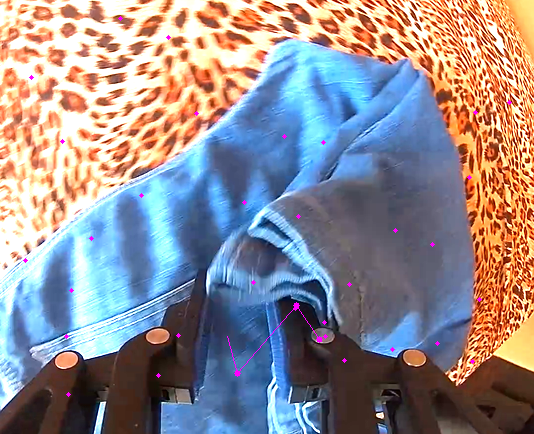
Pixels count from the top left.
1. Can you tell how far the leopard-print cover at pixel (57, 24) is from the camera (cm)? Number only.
13.6
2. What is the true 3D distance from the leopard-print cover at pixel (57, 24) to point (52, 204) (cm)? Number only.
12.3
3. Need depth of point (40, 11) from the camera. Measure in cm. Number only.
13.0
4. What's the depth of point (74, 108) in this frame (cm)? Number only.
14.6
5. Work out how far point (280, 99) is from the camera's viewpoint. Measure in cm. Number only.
17.7
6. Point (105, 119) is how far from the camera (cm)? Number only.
15.3
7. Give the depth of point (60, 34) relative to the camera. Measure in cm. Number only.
13.8
